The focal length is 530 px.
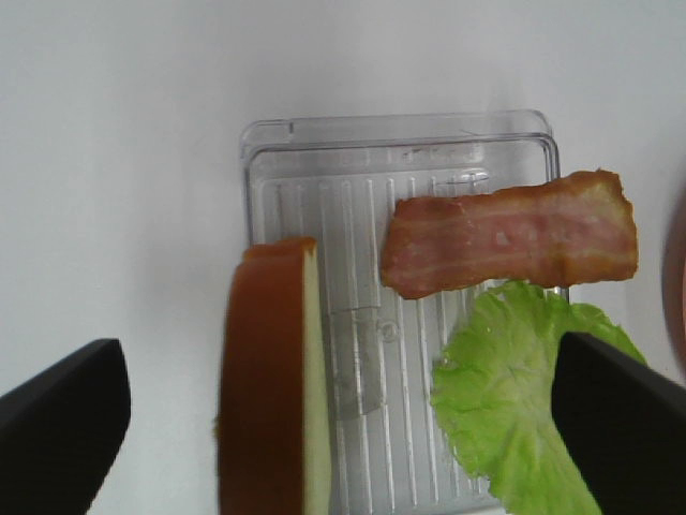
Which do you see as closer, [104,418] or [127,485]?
[104,418]

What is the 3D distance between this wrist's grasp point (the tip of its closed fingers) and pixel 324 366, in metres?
0.14

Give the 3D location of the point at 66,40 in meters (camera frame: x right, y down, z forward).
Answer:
(-0.123, -0.087, 0.241)

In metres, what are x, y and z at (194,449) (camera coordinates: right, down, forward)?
(-0.066, 0.097, 0.241)

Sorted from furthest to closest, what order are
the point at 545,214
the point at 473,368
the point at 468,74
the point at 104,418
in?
1. the point at 468,74
2. the point at 473,368
3. the point at 545,214
4. the point at 104,418

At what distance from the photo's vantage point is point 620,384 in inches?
3.82

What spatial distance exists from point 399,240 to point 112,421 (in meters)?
0.17

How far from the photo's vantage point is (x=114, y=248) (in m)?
0.24

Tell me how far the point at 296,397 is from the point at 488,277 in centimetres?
16.2

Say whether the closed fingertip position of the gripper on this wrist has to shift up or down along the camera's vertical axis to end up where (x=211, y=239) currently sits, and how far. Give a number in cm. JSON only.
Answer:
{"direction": "up", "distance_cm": 2.9}

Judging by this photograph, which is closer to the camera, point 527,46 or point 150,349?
point 150,349

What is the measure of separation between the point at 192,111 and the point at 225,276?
7.9 cm

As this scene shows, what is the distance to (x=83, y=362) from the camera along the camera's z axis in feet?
0.34

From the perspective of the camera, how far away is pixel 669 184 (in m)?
0.29

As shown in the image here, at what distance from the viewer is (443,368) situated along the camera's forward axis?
0.857 feet

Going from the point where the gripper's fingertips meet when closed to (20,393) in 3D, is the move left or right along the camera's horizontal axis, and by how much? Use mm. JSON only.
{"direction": "left", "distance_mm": 55}

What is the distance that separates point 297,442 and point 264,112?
17.5 centimetres

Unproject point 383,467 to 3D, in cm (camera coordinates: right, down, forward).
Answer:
(2.0, 11.3, 25.7)

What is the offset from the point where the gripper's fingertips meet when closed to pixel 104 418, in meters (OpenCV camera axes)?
(-0.048, 0.006, -0.013)

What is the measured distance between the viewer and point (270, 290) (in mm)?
132

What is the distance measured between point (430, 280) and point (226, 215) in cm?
10.3

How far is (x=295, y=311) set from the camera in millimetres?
129

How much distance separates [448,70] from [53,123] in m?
0.19

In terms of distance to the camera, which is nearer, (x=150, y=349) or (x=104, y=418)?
(x=104, y=418)

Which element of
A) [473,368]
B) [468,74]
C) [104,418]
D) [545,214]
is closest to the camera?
[104,418]

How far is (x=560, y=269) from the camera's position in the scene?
0.22m

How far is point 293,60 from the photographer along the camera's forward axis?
0.852 feet
